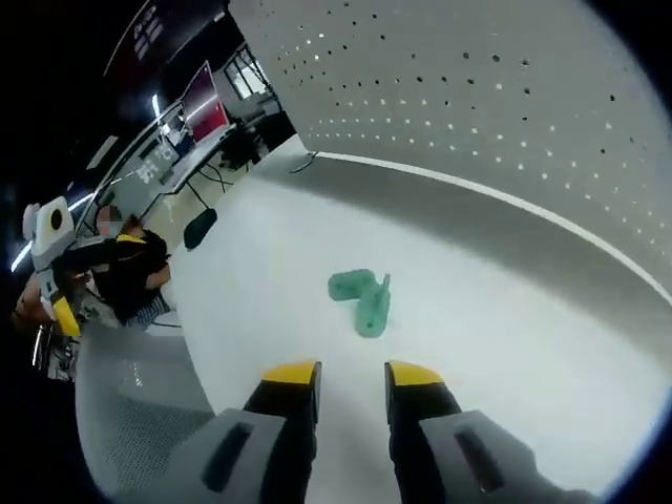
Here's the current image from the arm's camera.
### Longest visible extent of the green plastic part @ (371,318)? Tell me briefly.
I'd say 45 mm.

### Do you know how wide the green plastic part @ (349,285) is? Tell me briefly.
About 25 mm.

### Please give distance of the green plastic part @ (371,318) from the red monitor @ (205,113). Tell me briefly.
Around 774 mm, point to point.

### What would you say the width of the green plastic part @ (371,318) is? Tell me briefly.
It's about 26 mm across.

